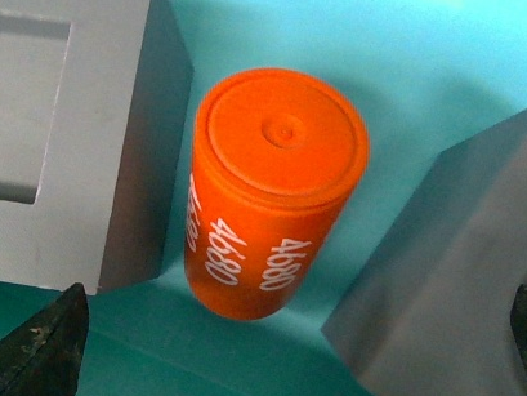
<question>If the orange cylinder at (281, 142) tows the square-recess cube at (12, 81) behind it, which way is the pair heading in the image, right or left?
Options: right | left</question>
<answer>right</answer>
<question>Pick the item nearer the photo's right edge: the orange cylinder at (281, 142) or the square-recess cube at (12, 81)?
Options: the square-recess cube | the orange cylinder</question>
<answer>the orange cylinder</answer>
